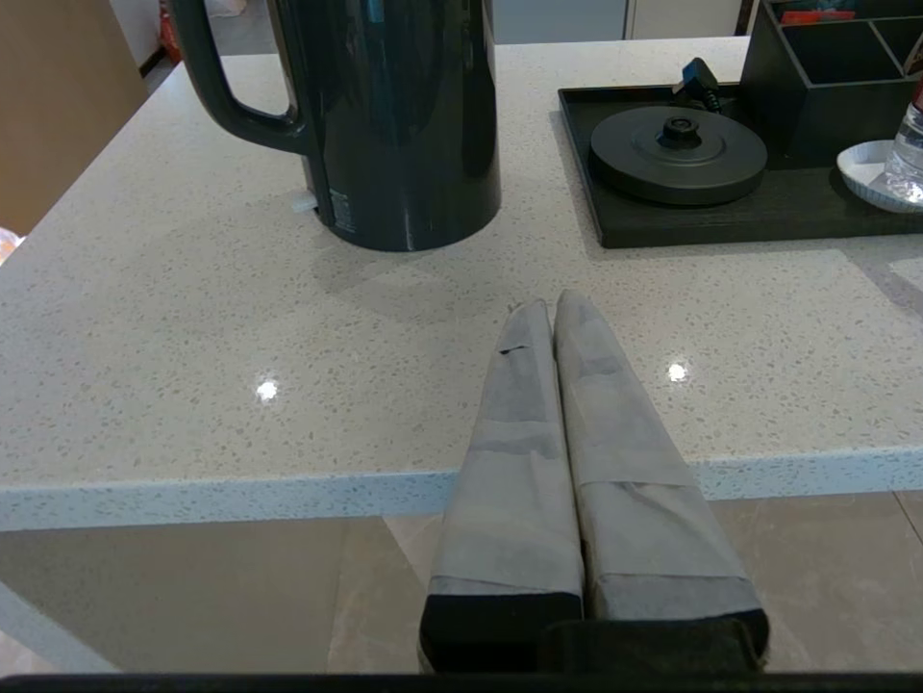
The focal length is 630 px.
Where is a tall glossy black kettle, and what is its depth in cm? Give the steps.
Location: (388, 123)
Edges: (220, 125), (495, 125)
Apparent size = 495 - 220 = 275 px
Physical size ≈ 16.6 cm
Depth = focal length × physical size / apparent size = 630 × 16.6 / 275 = 38.0 cm
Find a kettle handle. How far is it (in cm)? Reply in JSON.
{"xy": [273, 131], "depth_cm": 36.1}
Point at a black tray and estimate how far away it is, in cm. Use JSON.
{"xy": [803, 205], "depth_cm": 46.6}
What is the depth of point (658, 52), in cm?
69.7
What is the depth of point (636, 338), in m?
0.376
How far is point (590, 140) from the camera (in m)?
0.507
